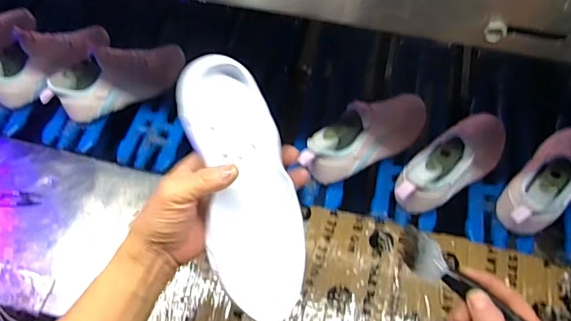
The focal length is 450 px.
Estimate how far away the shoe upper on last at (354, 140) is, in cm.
68.3
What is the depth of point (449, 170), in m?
0.62
